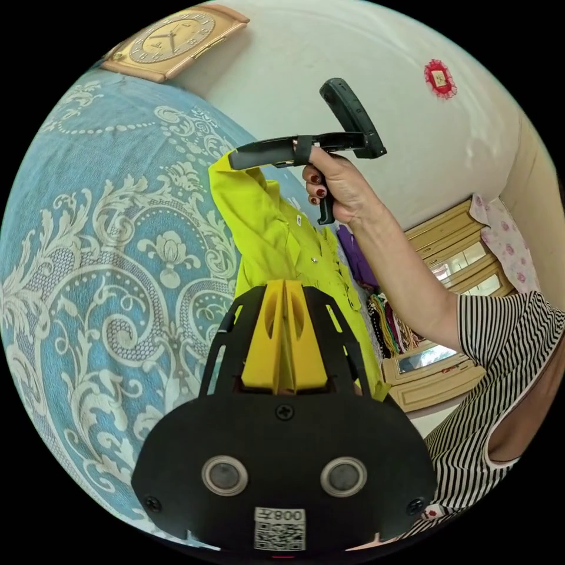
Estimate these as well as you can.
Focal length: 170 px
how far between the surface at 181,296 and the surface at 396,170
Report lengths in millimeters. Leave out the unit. 1429
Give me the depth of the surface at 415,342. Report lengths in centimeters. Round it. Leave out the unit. 84
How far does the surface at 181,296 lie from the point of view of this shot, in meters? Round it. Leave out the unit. 0.14
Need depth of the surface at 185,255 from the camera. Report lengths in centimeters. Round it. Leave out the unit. 16
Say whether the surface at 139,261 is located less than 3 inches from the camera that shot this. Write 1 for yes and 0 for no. 0
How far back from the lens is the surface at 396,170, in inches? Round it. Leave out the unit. 33
